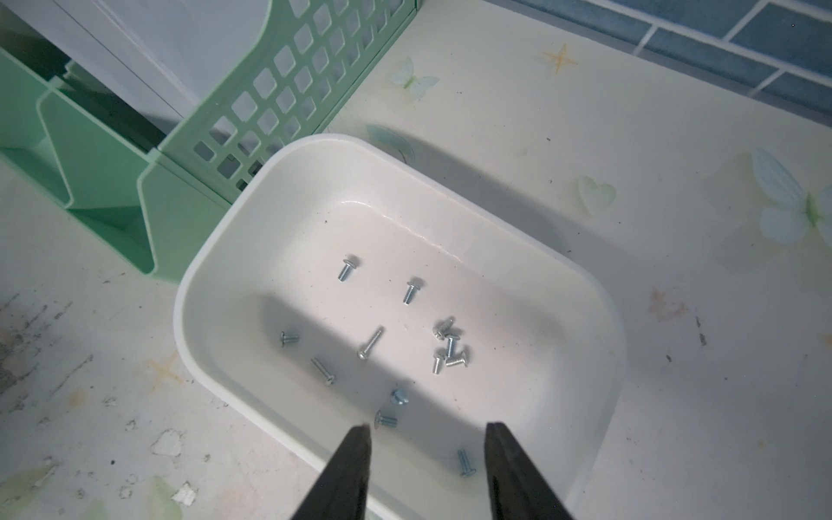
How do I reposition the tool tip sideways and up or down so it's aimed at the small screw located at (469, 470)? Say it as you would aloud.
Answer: Thirty-six millimetres to the right, one hundred twenty-nine millimetres down
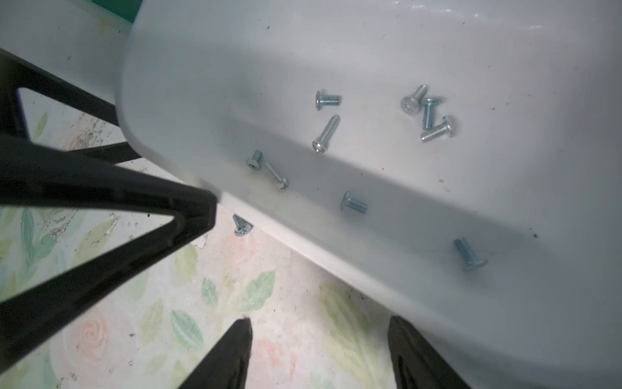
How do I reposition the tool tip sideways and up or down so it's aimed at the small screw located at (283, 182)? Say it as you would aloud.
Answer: Twenty millimetres to the left, thirty-three millimetres up
